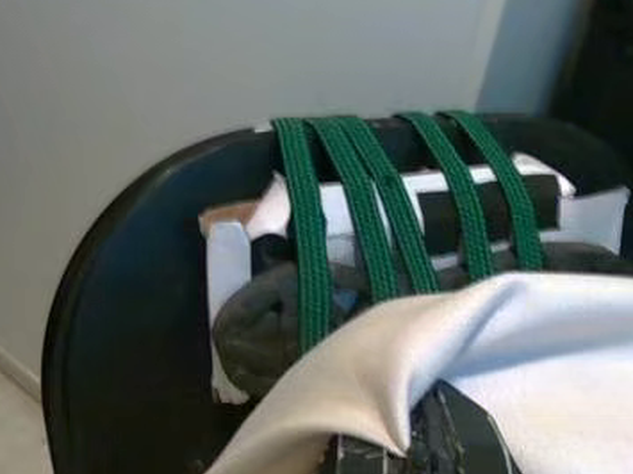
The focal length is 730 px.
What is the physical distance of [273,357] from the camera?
344mm

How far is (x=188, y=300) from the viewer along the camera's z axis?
0.350 m

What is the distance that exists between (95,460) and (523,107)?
16.42 inches

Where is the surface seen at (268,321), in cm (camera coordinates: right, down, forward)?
(-2.3, 4.0, 34.2)

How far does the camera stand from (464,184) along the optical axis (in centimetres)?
39.3

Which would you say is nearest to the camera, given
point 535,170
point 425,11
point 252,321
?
point 252,321

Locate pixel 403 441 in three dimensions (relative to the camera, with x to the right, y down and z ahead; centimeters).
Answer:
(1.1, 2.5, 8.6)

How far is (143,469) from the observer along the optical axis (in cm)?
35.2

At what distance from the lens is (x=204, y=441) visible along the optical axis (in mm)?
363

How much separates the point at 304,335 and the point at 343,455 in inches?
10.15

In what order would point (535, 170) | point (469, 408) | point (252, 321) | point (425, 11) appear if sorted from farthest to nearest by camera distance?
1. point (425, 11)
2. point (535, 170)
3. point (252, 321)
4. point (469, 408)

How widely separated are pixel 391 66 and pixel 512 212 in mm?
189

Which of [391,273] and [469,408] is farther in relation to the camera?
[391,273]

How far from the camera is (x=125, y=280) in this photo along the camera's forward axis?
1.118 ft

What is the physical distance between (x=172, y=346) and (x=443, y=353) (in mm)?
269

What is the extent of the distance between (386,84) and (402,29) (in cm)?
4.1

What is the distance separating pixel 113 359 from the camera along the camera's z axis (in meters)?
0.341

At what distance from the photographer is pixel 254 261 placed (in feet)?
1.140

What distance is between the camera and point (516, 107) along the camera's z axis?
0.573 metres

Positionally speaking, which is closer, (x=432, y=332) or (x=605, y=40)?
(x=432, y=332)

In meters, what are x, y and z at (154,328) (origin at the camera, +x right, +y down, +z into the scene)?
(-0.078, 0.044, 0.346)

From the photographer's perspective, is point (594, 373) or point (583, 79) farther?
point (583, 79)

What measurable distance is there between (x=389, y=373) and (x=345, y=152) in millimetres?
291
